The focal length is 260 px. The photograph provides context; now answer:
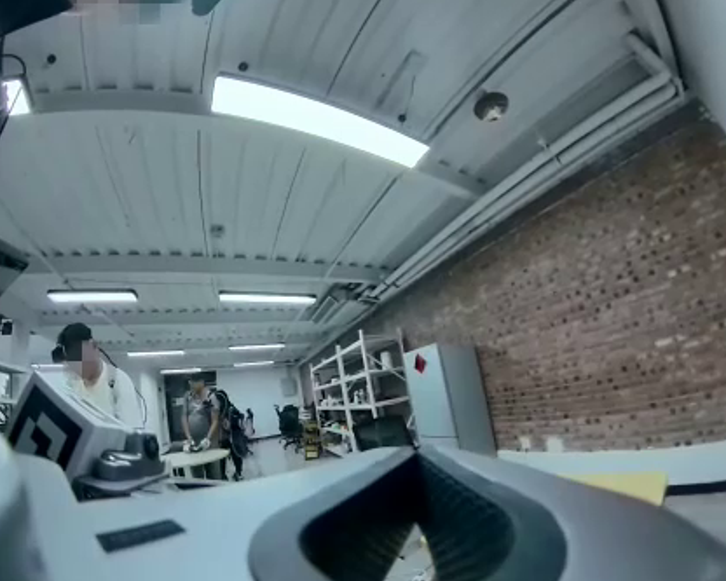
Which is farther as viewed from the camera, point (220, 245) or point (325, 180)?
point (220, 245)

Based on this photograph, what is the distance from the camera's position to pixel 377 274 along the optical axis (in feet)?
11.762

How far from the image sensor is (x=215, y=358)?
5028 millimetres

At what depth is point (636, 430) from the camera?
1026mm

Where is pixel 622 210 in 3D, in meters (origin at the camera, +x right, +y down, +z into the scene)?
(1.747, -0.616, 1.261)

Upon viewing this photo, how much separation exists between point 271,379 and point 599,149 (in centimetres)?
600.5

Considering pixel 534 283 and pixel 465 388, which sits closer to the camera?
pixel 534 283

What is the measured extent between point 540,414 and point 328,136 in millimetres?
2498

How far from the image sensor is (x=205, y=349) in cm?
482.6

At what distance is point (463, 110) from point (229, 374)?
5.591 meters

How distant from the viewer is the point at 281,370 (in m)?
5.410

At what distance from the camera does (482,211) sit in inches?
81.83

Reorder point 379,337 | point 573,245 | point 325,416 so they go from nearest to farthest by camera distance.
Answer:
point 573,245 → point 379,337 → point 325,416

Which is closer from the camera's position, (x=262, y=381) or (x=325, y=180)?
(x=325, y=180)

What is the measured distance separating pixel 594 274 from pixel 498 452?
1847mm

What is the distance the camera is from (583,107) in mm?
1339

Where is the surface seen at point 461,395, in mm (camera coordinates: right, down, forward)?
(835, 913, 2063)

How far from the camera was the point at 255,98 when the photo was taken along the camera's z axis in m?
1.085

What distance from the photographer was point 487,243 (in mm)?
2364

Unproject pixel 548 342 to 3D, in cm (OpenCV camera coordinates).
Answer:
(145.9, 40.5, 173.0)

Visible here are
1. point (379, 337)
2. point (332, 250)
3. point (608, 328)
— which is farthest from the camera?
point (379, 337)

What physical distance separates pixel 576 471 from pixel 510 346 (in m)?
1.213

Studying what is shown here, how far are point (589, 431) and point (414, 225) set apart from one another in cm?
255.5
